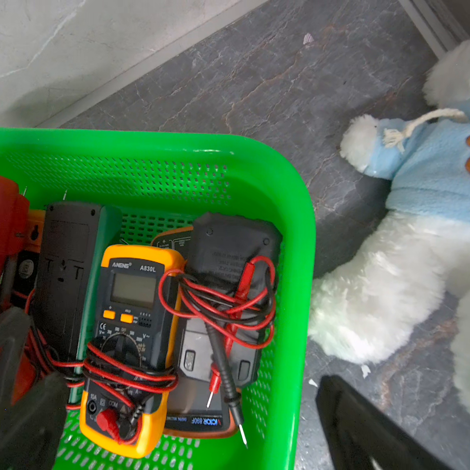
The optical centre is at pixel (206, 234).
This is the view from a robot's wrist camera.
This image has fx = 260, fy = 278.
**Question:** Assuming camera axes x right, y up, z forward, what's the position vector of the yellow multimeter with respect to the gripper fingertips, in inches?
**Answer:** [-1.8, -0.5, 4.1]

